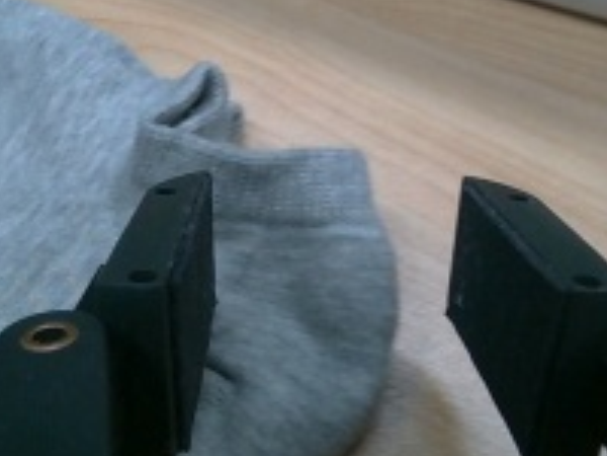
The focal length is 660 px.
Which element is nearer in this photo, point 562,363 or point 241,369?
point 562,363

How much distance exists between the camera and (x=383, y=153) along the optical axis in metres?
0.150

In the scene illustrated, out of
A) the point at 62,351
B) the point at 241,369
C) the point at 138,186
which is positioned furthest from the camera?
the point at 138,186

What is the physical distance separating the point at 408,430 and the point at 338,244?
3.8 centimetres

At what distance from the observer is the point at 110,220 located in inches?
4.67

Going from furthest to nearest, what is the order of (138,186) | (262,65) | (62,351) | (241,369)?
(262,65) → (138,186) → (241,369) → (62,351)

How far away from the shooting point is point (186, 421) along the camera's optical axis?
7.6cm

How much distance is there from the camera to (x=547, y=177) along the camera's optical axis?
0.476 ft

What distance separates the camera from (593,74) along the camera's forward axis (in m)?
0.163

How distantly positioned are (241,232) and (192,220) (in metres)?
0.025

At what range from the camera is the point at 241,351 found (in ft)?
0.319

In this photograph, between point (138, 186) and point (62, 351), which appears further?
point (138, 186)

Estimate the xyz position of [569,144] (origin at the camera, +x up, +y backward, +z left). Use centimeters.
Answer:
(1.9, -15.0, -6.0)

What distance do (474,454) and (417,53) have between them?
0.100m

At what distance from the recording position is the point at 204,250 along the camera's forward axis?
0.306 feet

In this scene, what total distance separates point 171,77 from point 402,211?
0.226 feet

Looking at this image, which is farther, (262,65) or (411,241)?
(262,65)

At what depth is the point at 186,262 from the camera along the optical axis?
0.078 metres

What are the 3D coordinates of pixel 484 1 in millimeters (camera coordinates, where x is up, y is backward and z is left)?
(62, -180, -49)

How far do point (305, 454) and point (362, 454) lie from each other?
0.022 m

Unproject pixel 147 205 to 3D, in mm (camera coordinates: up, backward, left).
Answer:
(3, -89, 21)

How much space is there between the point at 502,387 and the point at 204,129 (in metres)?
0.073

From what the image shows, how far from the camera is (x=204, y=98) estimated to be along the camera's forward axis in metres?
0.135
